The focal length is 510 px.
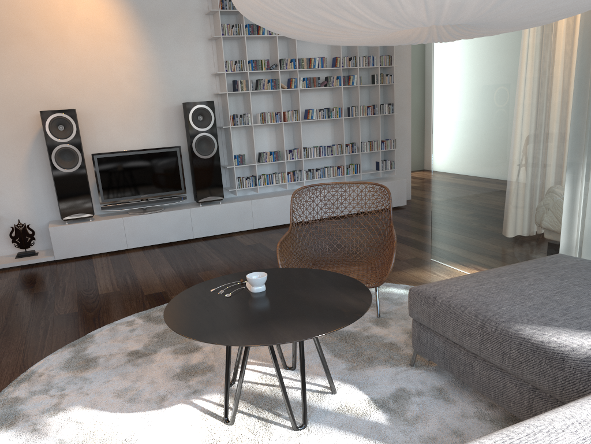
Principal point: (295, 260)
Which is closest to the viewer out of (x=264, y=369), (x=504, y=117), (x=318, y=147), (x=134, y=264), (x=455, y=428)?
(x=455, y=428)

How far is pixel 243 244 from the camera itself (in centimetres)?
486

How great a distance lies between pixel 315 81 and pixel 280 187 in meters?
1.19

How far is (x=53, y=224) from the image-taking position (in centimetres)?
471

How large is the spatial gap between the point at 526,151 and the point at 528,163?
0.07 m

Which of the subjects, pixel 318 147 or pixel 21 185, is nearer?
pixel 21 185

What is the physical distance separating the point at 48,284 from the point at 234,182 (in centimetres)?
210

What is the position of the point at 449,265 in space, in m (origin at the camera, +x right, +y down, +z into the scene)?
(1.16, 0.03, 3.84)

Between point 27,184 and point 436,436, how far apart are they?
436 cm

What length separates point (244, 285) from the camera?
7.52 feet

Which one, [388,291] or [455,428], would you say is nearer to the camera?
[455,428]

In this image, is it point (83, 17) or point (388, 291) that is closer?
point (388, 291)

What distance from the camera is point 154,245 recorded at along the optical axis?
5.06 meters

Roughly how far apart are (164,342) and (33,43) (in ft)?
10.8

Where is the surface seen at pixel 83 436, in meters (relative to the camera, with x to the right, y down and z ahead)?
(-0.85, 0.71, 2.06)

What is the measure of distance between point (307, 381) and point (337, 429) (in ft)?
1.29

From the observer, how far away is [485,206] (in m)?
3.40

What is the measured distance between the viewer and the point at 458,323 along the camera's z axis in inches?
80.4

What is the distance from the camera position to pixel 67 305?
357 cm

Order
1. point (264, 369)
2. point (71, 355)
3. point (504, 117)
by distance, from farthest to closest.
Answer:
point (504, 117), point (71, 355), point (264, 369)

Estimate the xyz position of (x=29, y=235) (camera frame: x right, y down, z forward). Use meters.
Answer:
(-2.46, -0.23, 4.71)

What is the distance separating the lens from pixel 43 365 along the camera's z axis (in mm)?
2691

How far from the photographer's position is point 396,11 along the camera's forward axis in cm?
149
